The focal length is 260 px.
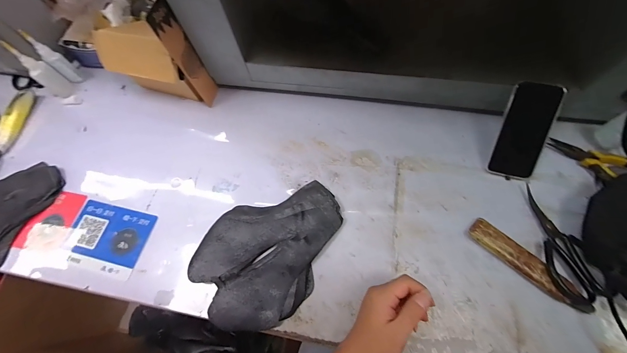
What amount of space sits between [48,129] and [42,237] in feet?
0.832

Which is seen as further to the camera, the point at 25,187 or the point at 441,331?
the point at 25,187

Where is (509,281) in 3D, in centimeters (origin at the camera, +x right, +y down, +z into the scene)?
(31.1, 16.7, 41.9)

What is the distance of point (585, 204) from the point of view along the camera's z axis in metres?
0.438

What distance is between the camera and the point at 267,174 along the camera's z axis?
1.727ft

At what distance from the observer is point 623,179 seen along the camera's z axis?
446 millimetres

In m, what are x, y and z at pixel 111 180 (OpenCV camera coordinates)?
(-0.412, 0.009, 0.540)

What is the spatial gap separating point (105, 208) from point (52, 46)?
0.412 m

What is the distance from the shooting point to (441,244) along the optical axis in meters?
0.453

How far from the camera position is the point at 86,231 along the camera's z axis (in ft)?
1.646

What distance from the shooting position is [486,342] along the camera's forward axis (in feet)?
1.286

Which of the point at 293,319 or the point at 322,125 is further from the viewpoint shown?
the point at 322,125

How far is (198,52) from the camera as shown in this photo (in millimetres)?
528

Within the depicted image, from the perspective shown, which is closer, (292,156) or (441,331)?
(441,331)

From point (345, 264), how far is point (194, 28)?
0.498 metres

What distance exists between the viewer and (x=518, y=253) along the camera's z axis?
1.380 feet

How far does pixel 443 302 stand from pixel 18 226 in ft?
2.539

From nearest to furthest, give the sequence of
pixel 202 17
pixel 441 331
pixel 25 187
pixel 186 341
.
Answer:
pixel 441 331 → pixel 202 17 → pixel 25 187 → pixel 186 341

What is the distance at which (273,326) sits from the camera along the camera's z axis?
0.415 m

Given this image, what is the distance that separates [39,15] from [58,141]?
274 mm

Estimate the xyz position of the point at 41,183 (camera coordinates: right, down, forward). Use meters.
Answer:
(-0.551, 0.015, 0.534)

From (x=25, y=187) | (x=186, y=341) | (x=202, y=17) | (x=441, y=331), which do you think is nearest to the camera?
(x=441, y=331)

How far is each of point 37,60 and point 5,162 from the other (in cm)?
23.3
